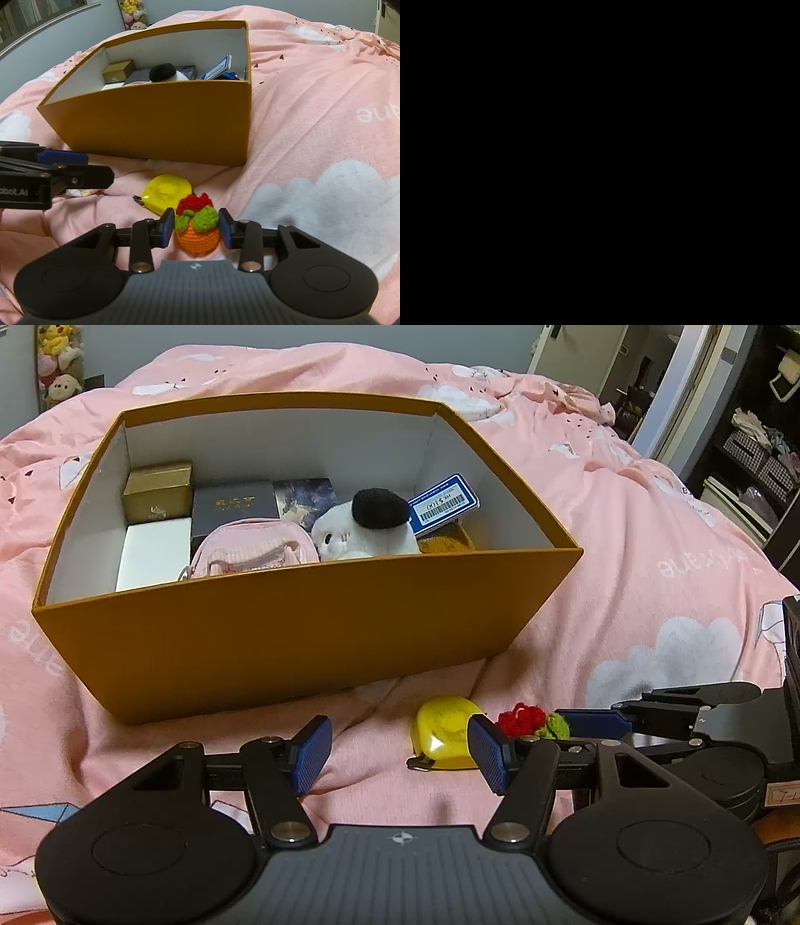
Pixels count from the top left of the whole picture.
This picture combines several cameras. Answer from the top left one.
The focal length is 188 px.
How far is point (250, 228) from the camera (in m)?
0.09
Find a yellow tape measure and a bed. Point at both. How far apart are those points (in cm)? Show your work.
Yellow tape measure: at (167, 191), depth ≈ 19.7 cm
Bed: at (312, 105), depth ≈ 14.9 cm
Gap across the image ≈ 16.6 cm
Depth gap = 19.7 − 14.9 = 4.8 cm
Straight-line distance = √(gap across the image² + depth gap²) = √(16.6² + 4.8²) = 17.3 cm
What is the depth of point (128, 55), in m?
0.32
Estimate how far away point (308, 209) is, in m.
0.10
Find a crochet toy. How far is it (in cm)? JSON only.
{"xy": [197, 229], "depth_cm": 13.1}
